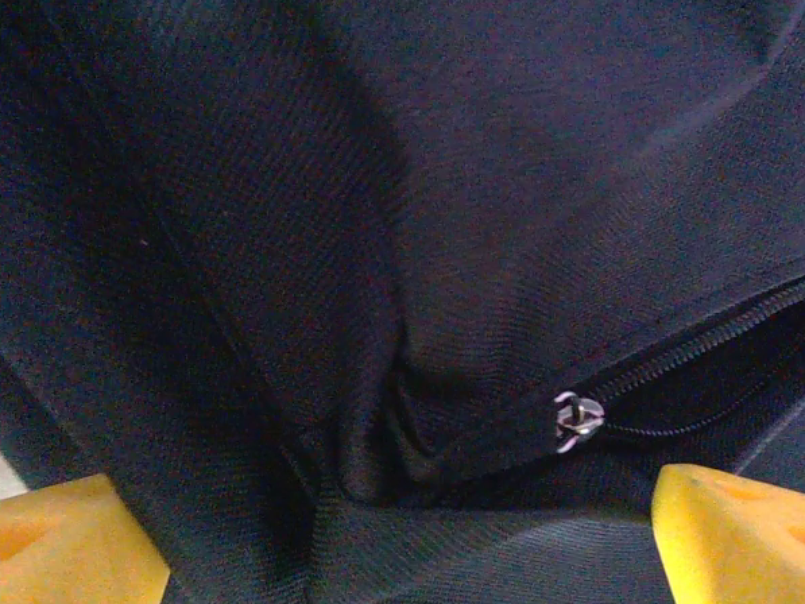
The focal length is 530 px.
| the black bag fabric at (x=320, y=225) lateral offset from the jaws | Left 1.6 cm. |
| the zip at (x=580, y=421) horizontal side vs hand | Right. |
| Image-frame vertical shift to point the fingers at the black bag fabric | Up. |
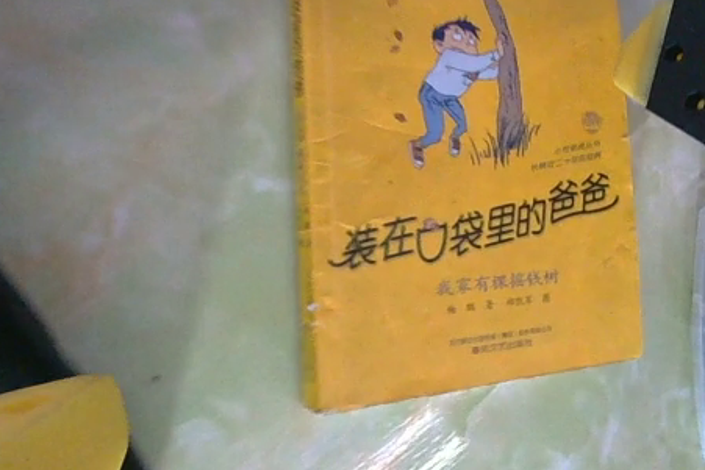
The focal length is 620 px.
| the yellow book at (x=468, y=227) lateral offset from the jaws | Right 1.7 cm. |
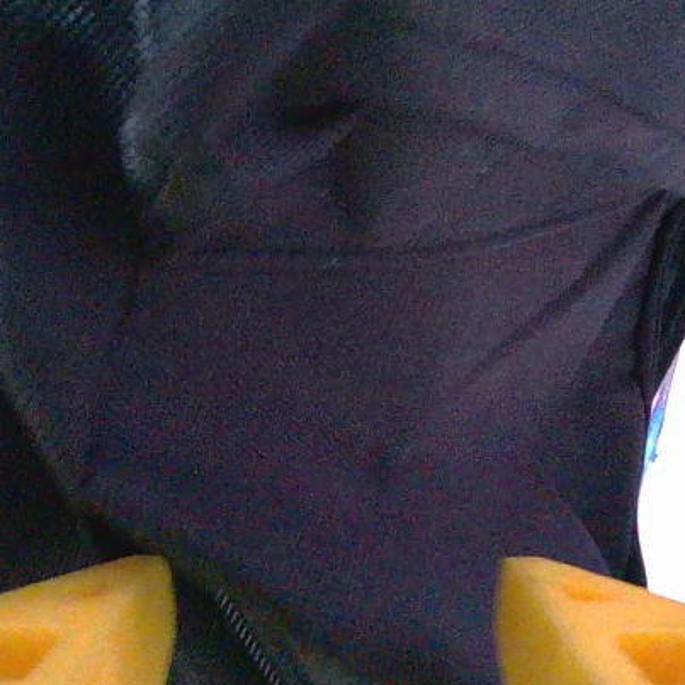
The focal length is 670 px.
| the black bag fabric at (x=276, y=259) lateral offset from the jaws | Left 0.9 cm. |
